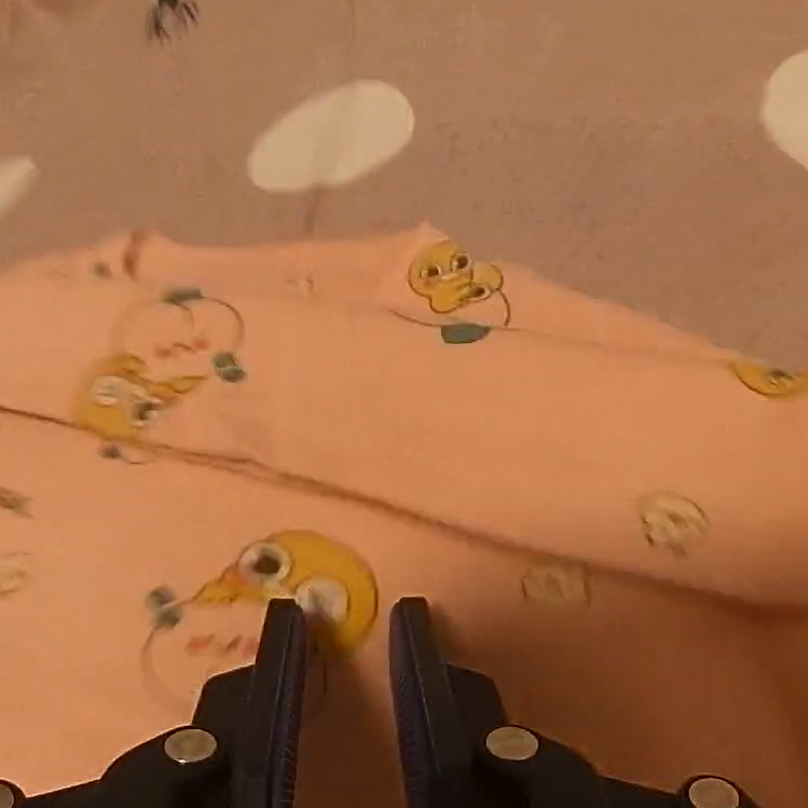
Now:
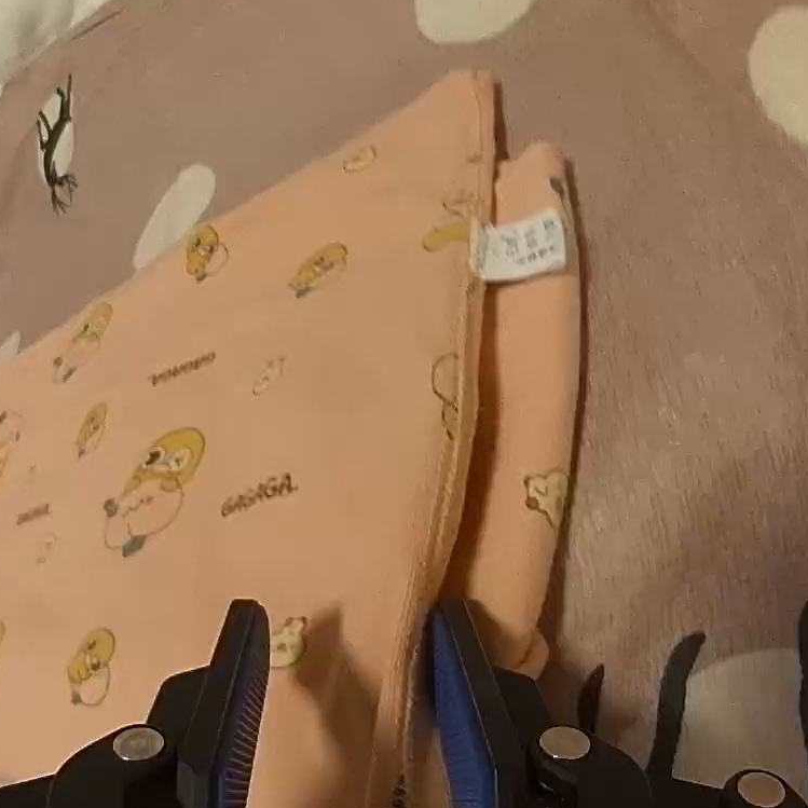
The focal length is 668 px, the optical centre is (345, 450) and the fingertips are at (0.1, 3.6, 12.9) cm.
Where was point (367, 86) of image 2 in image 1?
[671, 134]
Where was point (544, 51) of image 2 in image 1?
out of view
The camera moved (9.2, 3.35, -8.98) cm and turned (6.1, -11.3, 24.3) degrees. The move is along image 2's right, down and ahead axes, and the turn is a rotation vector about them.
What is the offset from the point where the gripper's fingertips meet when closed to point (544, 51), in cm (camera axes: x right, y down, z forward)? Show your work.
In image 1: out of view, so can't triangulate
Depth ~ 21.0 cm
Right of the camera ~ 7.4 cm
Down from the camera ~ -15.0 cm
Offset = (right, down, depth) - fingertips = (7.4, -15.0, 21.0) - (0.1, 3.6, 12.9) = (7.3, -18.6, 8.1) cm
Would the fingertips close on that exact spot? no
